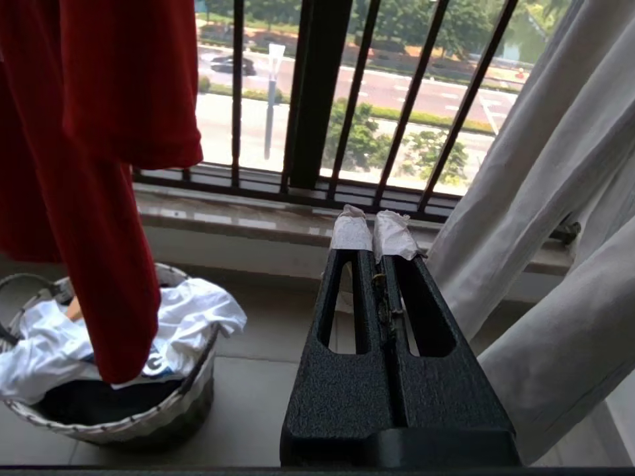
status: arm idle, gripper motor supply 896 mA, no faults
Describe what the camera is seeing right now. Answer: A black gripper with wrapped fingertips points at a barred window above a road, with red fabric hanging over a basket of clothes on the left and pale curtains on the right.
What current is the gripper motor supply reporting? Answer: 896 mA
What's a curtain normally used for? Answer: It covers a window to block light and give privacy.
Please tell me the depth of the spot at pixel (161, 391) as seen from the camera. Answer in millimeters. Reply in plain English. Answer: Looking through the camera, the spot at pixel (161, 391) is about 769mm away.
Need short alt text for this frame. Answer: Gripper near laundry and a barred window
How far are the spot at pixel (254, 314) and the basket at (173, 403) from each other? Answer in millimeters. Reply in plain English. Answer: The vector from the spot at pixel (254, 314) to the basket at (173, 403) has a length of 513mm.
